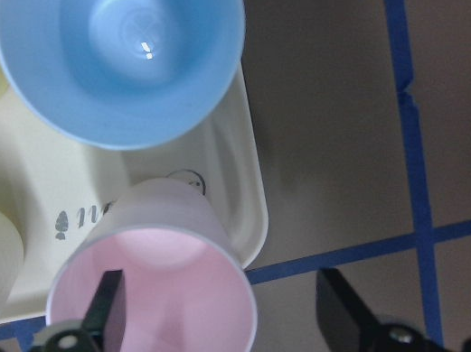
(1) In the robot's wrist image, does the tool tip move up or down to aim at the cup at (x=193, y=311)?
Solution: down
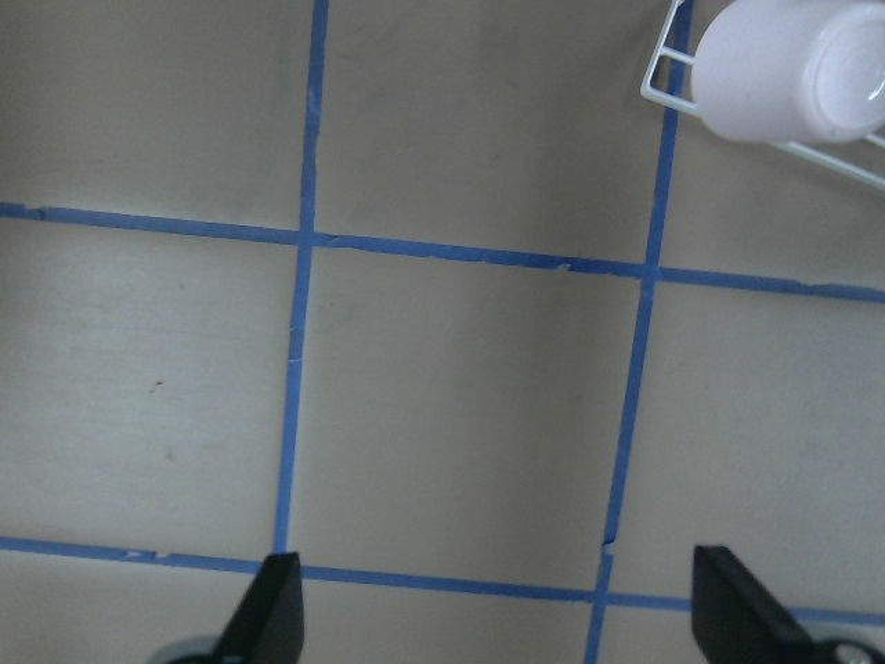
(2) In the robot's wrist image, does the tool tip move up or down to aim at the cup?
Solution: up
